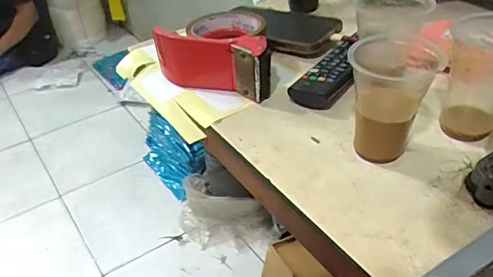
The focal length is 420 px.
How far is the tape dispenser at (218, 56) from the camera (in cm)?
48.9
